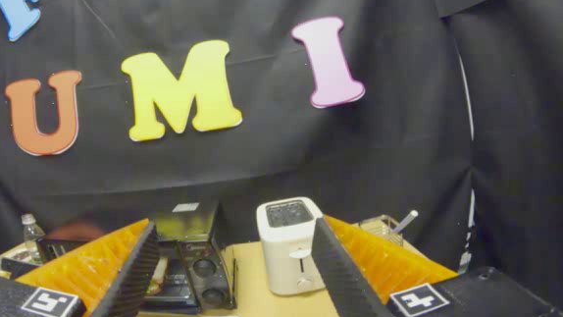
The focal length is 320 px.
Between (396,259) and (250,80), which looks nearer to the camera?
(396,259)

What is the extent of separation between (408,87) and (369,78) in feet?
0.45

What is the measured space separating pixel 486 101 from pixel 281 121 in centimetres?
64.4

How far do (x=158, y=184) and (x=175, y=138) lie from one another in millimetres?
167

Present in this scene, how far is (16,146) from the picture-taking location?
783 mm

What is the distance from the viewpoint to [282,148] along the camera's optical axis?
0.94 m

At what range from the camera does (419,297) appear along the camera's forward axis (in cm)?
7.9

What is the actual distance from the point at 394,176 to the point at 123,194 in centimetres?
84.9

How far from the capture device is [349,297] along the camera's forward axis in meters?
0.10

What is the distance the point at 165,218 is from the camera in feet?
2.01

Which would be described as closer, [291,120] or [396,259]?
[396,259]

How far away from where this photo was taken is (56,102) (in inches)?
31.73

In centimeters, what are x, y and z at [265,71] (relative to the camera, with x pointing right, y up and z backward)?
(-4.4, 29.1, -89.8)

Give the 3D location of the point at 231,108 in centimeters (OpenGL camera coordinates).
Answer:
(-14.6, 16.6, -90.8)

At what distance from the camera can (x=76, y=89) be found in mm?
803

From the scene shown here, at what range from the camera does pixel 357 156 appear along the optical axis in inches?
37.81
